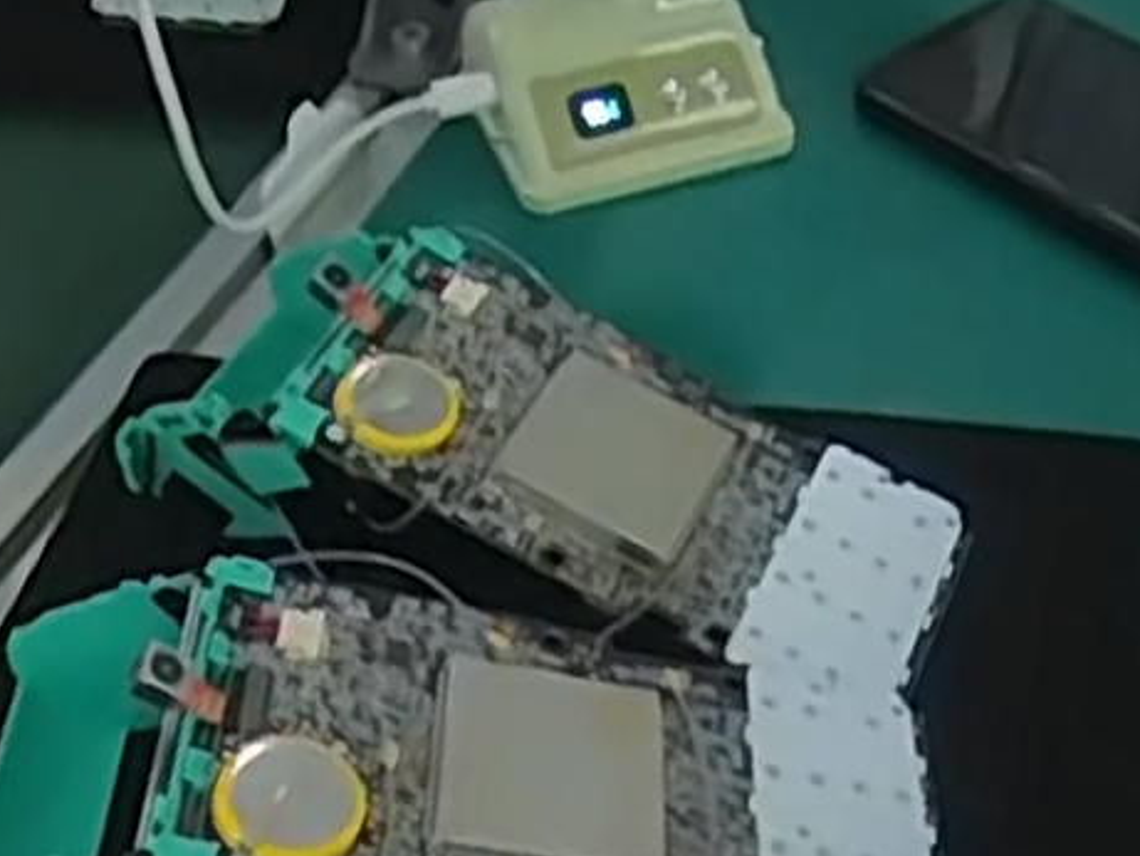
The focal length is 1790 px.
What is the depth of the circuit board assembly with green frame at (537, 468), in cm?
37.9
